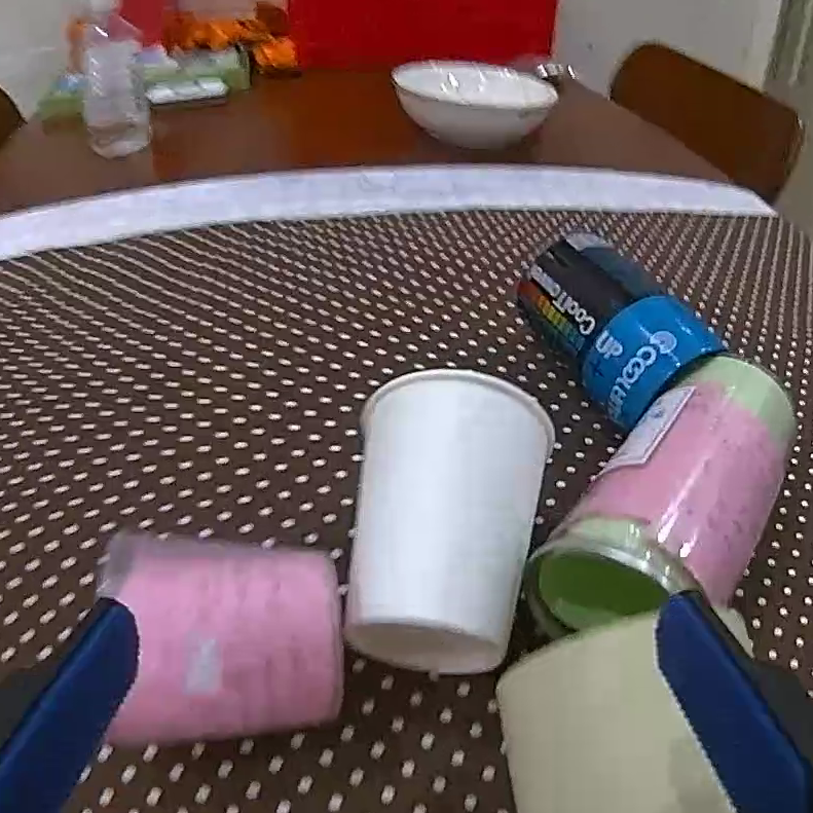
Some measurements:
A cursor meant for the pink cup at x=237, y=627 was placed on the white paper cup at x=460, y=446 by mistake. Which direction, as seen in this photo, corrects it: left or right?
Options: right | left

left

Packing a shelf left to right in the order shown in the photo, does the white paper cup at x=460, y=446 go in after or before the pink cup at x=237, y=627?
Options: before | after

after

